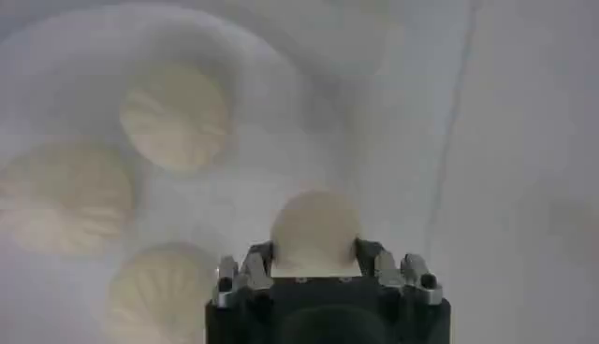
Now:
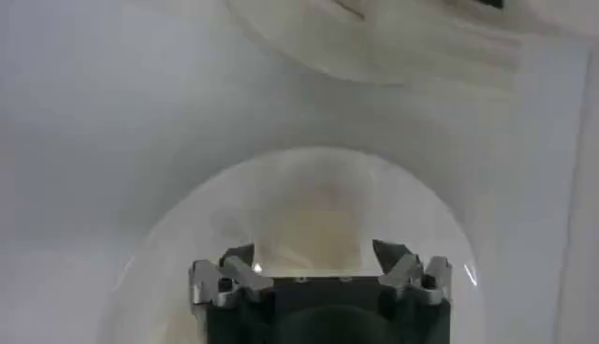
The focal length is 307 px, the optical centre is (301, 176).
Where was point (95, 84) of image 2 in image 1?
out of view
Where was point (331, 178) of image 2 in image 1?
[198, 51]
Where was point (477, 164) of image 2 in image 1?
[354, 72]
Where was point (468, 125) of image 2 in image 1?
[347, 34]
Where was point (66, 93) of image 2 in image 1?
out of view
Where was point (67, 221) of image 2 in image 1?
out of view
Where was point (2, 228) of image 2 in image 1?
out of view
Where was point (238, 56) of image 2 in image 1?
out of view
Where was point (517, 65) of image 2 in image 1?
out of view
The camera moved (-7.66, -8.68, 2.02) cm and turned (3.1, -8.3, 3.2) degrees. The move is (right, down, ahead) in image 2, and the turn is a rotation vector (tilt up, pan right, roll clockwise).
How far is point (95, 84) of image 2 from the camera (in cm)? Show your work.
In image 1: out of view, so can't triangulate
Depth ≈ 20.8 cm
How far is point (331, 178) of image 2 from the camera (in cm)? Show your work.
In image 1: (198, 51)
Lens distortion: small
With the camera's turn undone = (198, 51) rotated by (-3.1, 8.3, -3.2) degrees = (241, 79)
Parallax in y = 79 − 178 = -99 px
Pixels from centre = 79 − 176 = -97 px
Depth = (focal length × move down − pixels from centre × move ahead) ÷ parallax = (307 × (-8.68) − (-97) × 2.02) ÷ (-99) = (-2664.76 − (-195.94)) ÷ (-99) = -2468.82 ÷ (-99) = 24.9 cm
